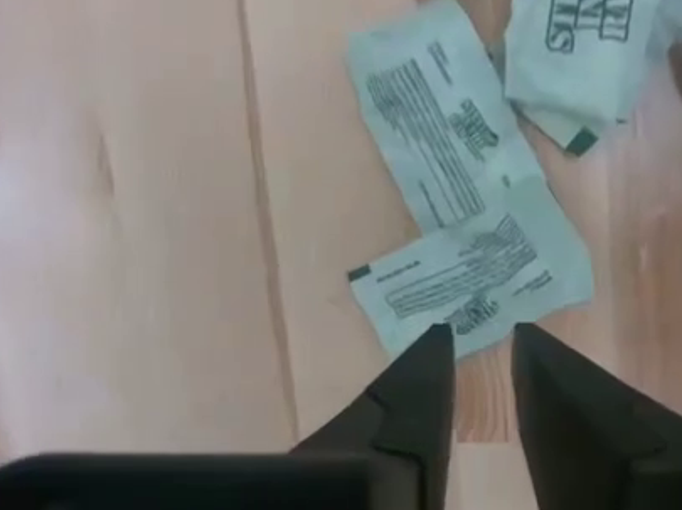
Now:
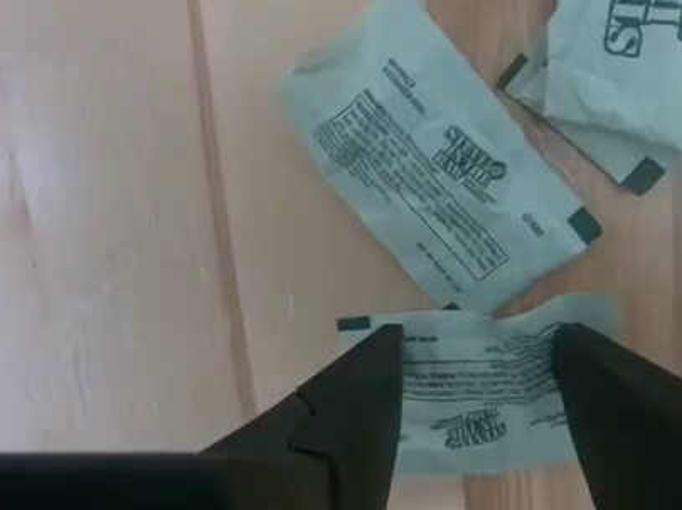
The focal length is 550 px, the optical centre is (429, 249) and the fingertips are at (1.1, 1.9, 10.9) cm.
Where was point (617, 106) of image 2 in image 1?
[558, 89]
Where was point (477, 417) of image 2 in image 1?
[472, 305]
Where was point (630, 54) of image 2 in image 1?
[566, 50]
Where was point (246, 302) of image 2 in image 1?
[280, 248]
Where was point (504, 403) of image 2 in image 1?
[487, 288]
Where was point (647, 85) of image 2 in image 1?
[579, 72]
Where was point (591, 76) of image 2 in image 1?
[538, 67]
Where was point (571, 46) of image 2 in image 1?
[522, 45]
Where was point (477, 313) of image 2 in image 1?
[449, 231]
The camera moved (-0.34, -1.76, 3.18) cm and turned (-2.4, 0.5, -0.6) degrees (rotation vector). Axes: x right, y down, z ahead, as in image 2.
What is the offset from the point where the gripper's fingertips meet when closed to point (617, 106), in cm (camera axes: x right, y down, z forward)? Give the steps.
Same point in image 1: (558, 89)
Lens distortion: small
With the camera's turn undone = (558, 89) rotated by (2.4, -0.5, 0.6) degrees = (556, 65)
Parallax in x = 556 − 617 = -61 px
Pixels from centre = 556 − 429 = 127 px
Depth = (focal length × move right − pixels from centre × move ahead) / parallax = (550 × (-0.34) − 127 × 3.18) / (-61) = (-187 − 403.86) / (-61) = -590.86 / (-61) = 9.7 cm
Right of the camera = (x − centre x) × depth / focal length = (617 − 429) × 9.7 / 550 = 3.3 cm
Down from the camera = (y − centre y) × depth / focal length = (106 − 249) × 9.7 / 550 = -2.5 cm
From the fingertips = (right, down, depth) − fingertips = (3.3, -2.5, 9.7) − (1.1, 1.9, 10.9) = (2.2, -4.4, -1.2) cm
Between the fingers? no
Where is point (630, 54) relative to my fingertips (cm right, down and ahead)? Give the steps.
Same point in image 1: (566, 50)
Lens distortion: small
With the camera's turn undone = (566, 50) rotated by (2.4, -0.5, 0.6) degrees = (565, 25)
Parallax in x = 565 − 630 = -65 px
Pixels from centre = 565 − 429 = 136 px
Depth = (focal length × move right − pixels from centre × move ahead) / parallax = (550 × (-0.34) − 136 × 3.18) / (-65) = (-187 − 432.48) / (-65) = -619.48 / (-65) = 9.5 cm
Right of the camera = (x − centre x) × depth / focal length = (630 − 429) × 9.5 / 550 = 3.5 cm
Down from the camera = (y − centre y) × depth / focal length = (54 − 249) × 9.5 / 550 = -3.4 cm
From the fingertips = (right, down, depth) − fingertips = (3.5, -3.4, 9.5) − (1.1, 1.9, 10.9) = (2.4, -5.3, -1.4) cm
Between the fingers? no
